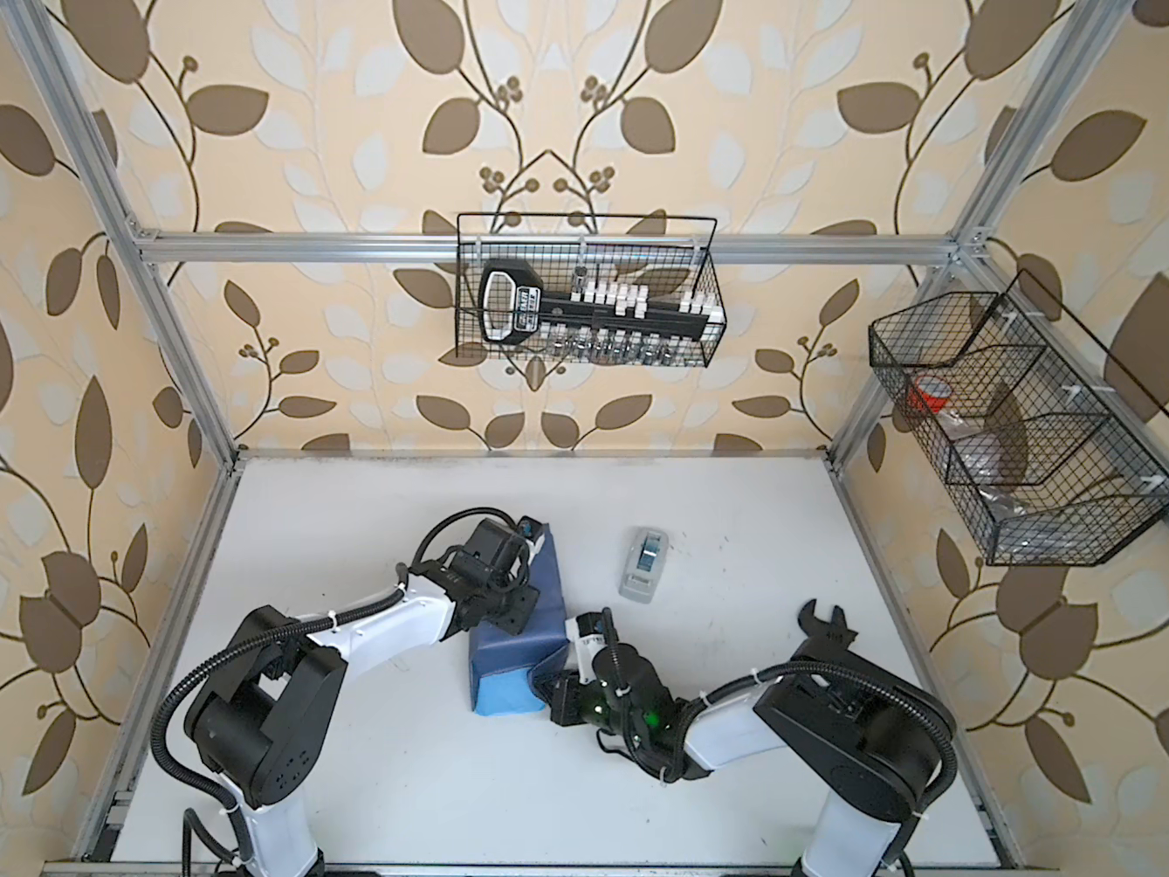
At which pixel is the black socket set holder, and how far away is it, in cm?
(597, 317), 84.6 cm
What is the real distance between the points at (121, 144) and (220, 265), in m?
0.183
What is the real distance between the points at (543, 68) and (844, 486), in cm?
90.2
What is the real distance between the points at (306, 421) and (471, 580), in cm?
63.2
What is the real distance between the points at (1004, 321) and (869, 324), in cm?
15.4
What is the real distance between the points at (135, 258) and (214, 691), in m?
0.734
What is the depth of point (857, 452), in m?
1.215
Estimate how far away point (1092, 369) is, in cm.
73.8
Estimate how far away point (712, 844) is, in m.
0.812
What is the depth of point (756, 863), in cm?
79.2
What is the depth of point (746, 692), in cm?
59.2
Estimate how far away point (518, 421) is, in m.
1.202
